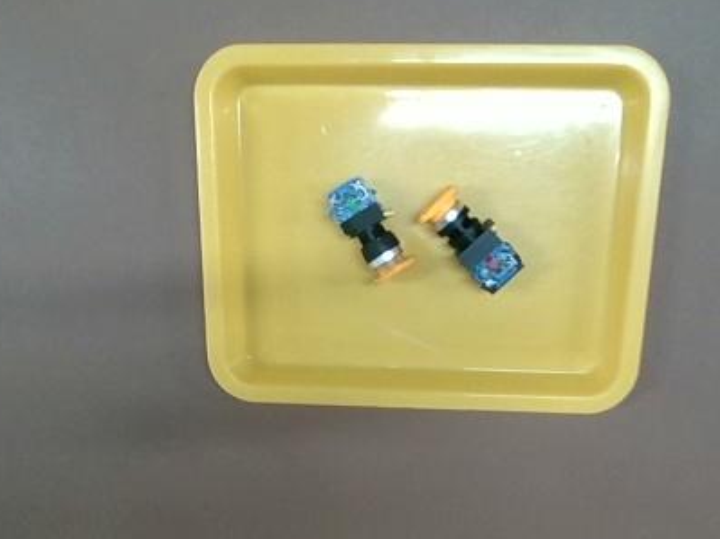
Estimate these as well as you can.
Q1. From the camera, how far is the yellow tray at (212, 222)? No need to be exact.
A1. Roughly 52 centimetres

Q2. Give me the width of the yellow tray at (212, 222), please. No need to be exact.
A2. Roughly 33 centimetres

